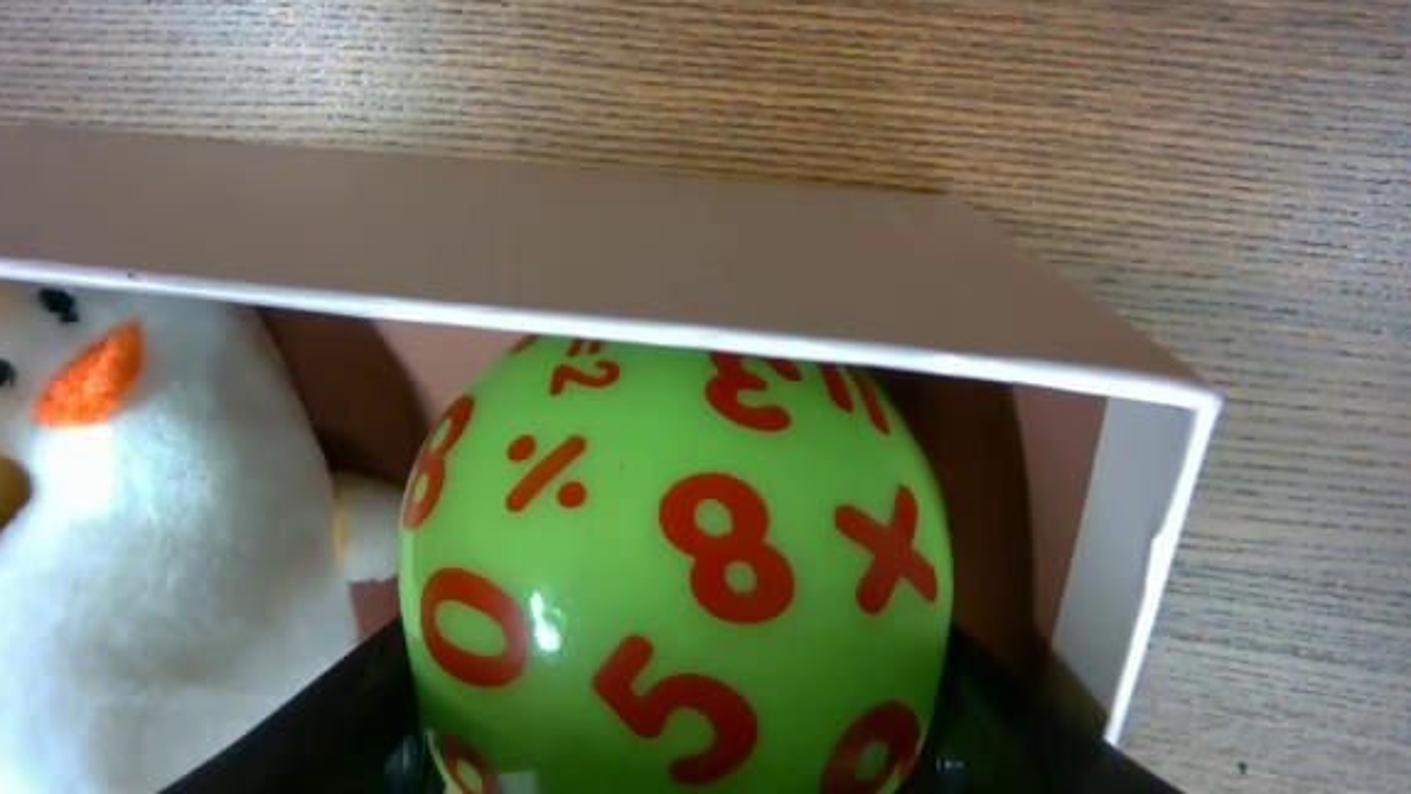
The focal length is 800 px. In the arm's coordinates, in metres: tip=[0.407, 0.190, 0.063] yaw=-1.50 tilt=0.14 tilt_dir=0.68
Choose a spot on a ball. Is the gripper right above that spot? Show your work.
Ball: pixel (674, 561)
Going straight down, the gripper lands at: (721, 406)
Gap right in the image: about 0.001 m
Gap up in the image: about 0.024 m (measured parallel to the ground, though from here the point appears below the landing spot)
Image right, in the arm's axes = (cos(yaw), sin(yaw)) = (cos(-1.50), sin(-1.50)) = (0.071, -0.997)
Image up, in the arm's axes = (-sin(yaw), cos(yaw)) = (0.997, 0.071)
Move = gap right * image right + gap up * image up = 0.001 * (0.071, -0.997) + 0.024 * (0.997, 0.071) = (0.024, 0.001) m
New position = tip + move = (0.407, 0.190) + (0.024, 0.001) = (0.431, 0.191) m
Length of the move = sqrt(0.024^2 + 0.001^2) = 0.024 m
Lined up (within 0.02 m)? 0.024 >= 0.02, so no
